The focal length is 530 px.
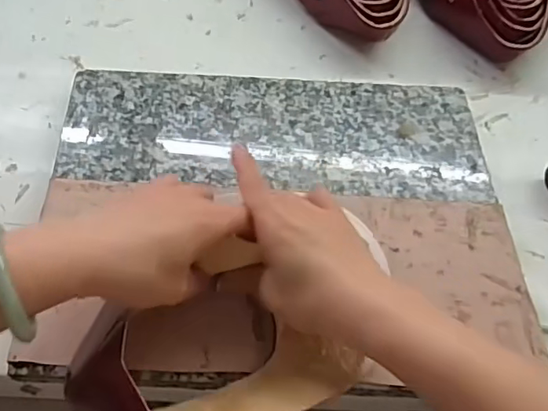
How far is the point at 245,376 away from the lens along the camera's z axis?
1.251 ft

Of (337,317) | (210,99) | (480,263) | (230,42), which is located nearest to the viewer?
(337,317)

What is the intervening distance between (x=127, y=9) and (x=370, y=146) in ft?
1.016

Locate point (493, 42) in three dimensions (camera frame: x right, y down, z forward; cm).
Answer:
(22.5, -17.0, 56.8)

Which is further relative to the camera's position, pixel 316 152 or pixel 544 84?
pixel 544 84

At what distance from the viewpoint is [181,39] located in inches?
21.90

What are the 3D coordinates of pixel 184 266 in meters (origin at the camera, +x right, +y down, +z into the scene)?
(-0.055, 0.036, 0.326)

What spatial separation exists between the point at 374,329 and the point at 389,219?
5.90 inches

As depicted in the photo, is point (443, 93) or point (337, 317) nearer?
point (337, 317)

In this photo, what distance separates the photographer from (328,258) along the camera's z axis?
0.341 metres

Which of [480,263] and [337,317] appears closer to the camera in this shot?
[337,317]

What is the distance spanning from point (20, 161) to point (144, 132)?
0.119 metres

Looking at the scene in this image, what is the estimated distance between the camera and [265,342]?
1.293ft

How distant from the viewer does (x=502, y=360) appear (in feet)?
1.035

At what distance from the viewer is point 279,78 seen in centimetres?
51.5

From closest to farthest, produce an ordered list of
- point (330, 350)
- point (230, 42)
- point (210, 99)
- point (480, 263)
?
point (330, 350) < point (480, 263) < point (210, 99) < point (230, 42)

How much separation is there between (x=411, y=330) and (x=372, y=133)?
0.222 m

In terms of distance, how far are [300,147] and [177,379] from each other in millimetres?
220

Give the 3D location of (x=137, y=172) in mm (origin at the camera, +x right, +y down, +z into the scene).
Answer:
(-117, -29, 446)

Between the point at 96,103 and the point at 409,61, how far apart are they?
333 mm

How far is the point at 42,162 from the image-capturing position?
46.6 cm

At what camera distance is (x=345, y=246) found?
36.2 cm

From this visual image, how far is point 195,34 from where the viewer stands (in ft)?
1.850
